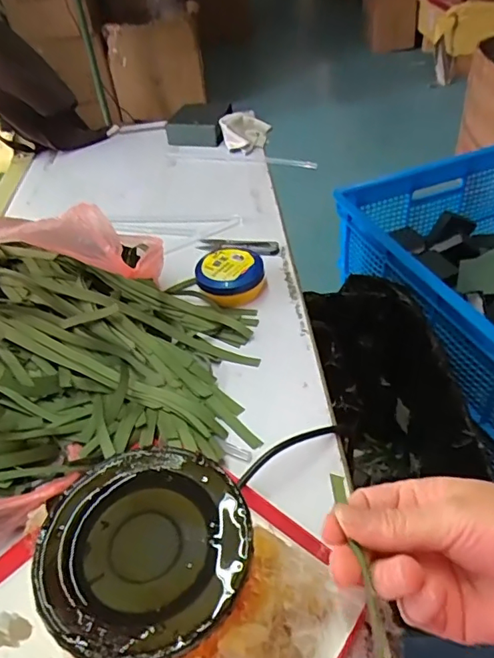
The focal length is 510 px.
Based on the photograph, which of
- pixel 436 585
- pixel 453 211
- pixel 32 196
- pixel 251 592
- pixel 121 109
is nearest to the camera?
pixel 436 585

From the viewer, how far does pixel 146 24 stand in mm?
2342

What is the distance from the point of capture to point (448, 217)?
1285 millimetres

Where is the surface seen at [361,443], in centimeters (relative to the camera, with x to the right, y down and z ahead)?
(25.8, 25.8, 115.2)

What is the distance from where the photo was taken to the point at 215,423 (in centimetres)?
42.4

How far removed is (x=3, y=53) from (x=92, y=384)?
0.563 metres

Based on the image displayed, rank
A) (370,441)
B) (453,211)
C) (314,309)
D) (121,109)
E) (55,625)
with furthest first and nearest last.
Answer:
(121,109), (453,211), (370,441), (314,309), (55,625)

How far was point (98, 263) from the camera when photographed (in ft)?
1.455

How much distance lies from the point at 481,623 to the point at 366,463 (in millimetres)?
840

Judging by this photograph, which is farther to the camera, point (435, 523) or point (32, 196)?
point (32, 196)

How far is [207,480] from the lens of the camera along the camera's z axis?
0.301 meters

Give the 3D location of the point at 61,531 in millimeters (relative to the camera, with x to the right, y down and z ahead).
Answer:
(-103, 112, 283)

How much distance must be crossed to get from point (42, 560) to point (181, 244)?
43.6 cm

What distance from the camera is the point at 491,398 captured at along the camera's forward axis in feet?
2.801

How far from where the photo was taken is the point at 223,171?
0.781 meters

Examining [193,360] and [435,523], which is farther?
[193,360]

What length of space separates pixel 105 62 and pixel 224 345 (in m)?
2.402

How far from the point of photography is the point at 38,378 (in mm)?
453

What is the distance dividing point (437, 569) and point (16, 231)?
15.09 inches

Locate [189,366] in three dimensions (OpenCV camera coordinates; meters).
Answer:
(-0.051, 0.033, 0.460)

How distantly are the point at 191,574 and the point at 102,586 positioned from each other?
0.155ft

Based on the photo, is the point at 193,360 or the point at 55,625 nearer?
the point at 55,625

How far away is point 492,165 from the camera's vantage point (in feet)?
3.994
